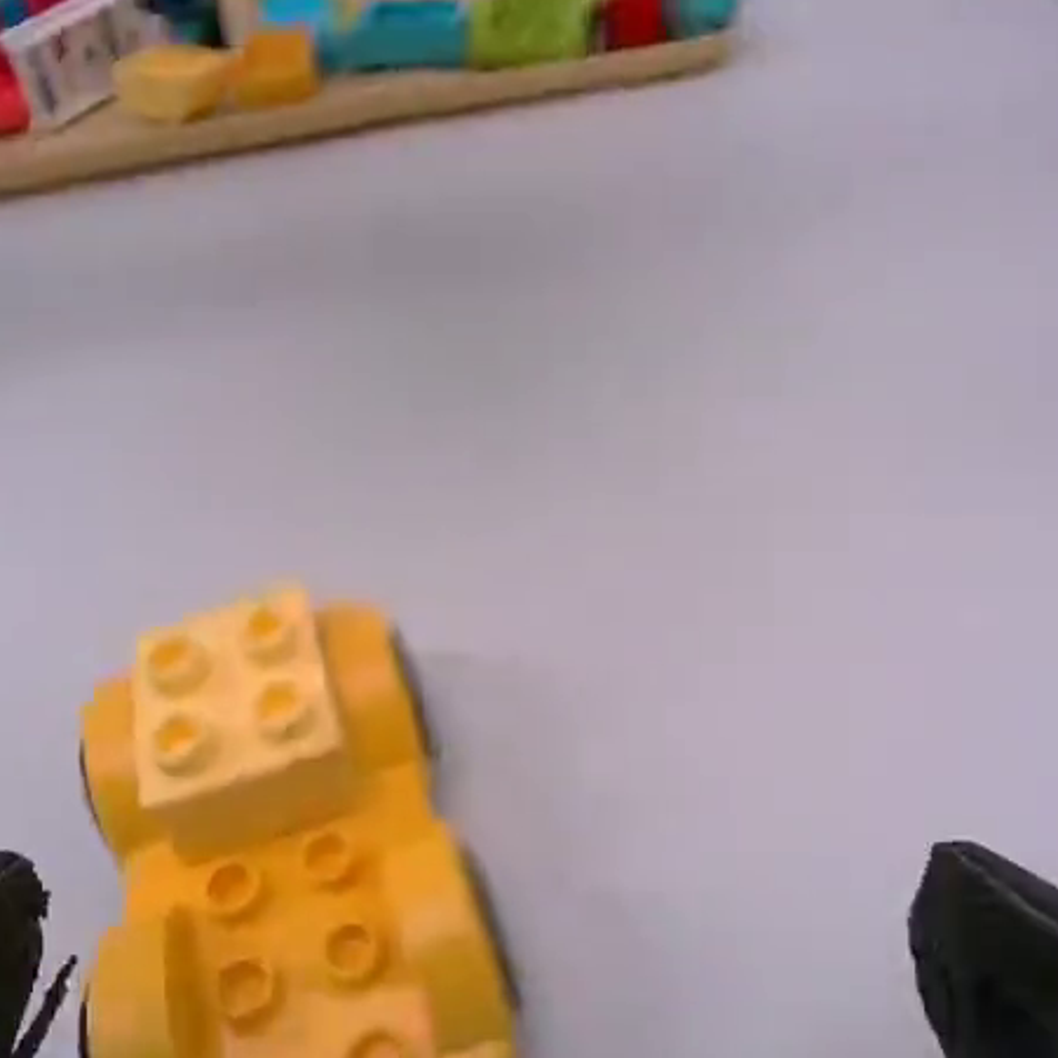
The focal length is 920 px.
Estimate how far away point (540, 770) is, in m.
0.181
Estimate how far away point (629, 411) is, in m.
0.255
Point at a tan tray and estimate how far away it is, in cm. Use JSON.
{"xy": [111, 141], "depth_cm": 40.8}
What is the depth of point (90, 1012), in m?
0.126
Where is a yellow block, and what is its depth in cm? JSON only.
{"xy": [163, 83], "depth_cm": 40.4}
